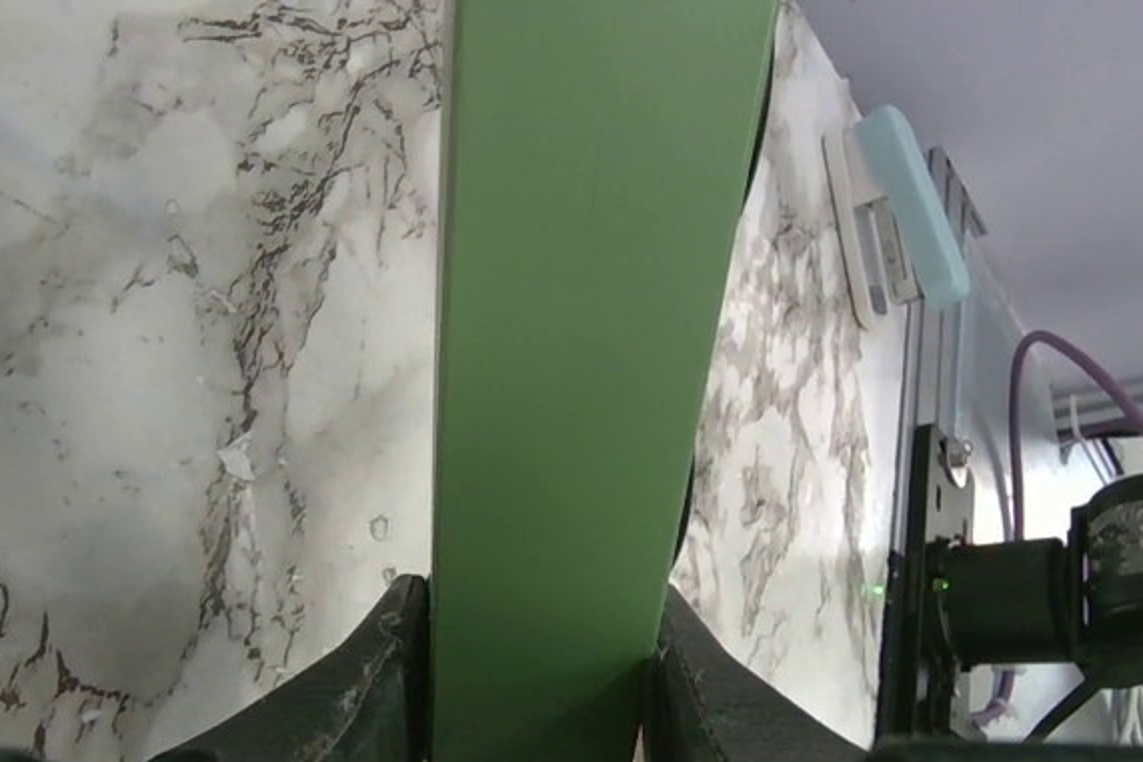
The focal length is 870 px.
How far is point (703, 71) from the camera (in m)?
0.077
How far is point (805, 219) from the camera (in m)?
0.415
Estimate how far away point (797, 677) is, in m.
0.345
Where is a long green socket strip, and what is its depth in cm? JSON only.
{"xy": [607, 89], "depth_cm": 7.6}
